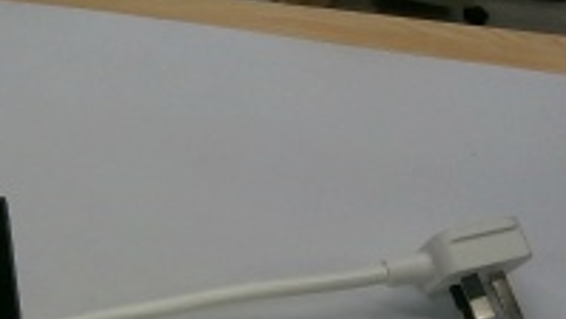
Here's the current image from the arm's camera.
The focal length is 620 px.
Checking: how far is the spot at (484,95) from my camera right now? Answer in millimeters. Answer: Somewhere near 368 millimeters.
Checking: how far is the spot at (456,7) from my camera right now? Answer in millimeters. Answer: Somewhere near 1773 millimeters.
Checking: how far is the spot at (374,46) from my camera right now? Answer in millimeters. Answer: Somewhere near 457 millimeters.
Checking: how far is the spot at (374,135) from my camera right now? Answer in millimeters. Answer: Somewhere near 343 millimeters.
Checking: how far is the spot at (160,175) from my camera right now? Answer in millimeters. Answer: Somewhere near 322 millimeters.
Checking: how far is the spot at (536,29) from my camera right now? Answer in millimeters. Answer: Somewhere near 1713 millimeters.
